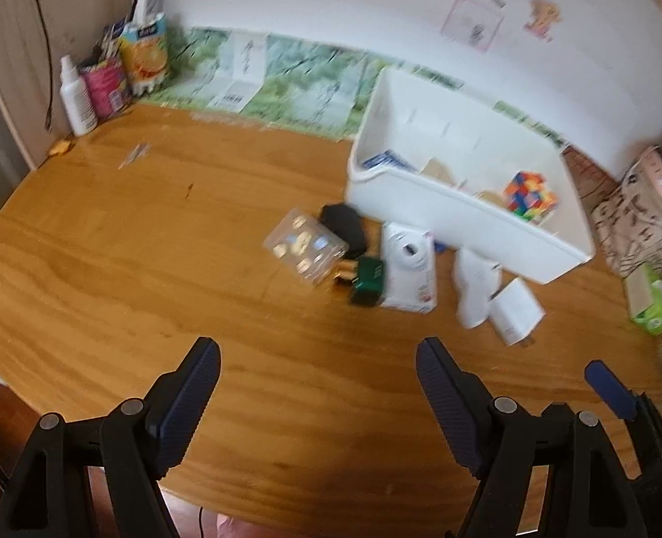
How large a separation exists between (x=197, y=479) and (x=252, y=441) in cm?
5.7

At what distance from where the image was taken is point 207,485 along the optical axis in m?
0.190

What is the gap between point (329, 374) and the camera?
0.843 feet

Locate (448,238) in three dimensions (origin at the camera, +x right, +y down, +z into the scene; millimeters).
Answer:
(130, -33, 332)

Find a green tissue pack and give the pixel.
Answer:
[654,301]

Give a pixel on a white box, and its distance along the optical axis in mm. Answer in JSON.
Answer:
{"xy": [517, 311], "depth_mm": 289}

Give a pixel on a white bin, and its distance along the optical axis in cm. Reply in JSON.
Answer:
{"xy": [469, 219], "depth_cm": 29.6}

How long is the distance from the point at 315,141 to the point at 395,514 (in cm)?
43.2

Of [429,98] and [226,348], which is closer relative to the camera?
[226,348]

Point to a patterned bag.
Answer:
(643, 229)

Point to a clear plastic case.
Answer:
[307, 247]

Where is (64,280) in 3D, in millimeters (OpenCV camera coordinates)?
(-273, 15, 240)

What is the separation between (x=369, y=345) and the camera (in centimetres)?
27.6

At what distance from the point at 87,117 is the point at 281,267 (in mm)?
388

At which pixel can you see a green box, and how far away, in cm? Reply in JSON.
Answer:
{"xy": [369, 280], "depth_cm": 26.4}

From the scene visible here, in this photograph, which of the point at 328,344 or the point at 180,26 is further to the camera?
the point at 180,26

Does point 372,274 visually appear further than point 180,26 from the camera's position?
No

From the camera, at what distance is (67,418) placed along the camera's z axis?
18.1cm

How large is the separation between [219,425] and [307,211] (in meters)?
0.230

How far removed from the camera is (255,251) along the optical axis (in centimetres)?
30.2

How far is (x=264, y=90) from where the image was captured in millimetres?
448

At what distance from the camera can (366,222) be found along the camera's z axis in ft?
1.132

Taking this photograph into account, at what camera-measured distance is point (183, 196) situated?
0.318 meters
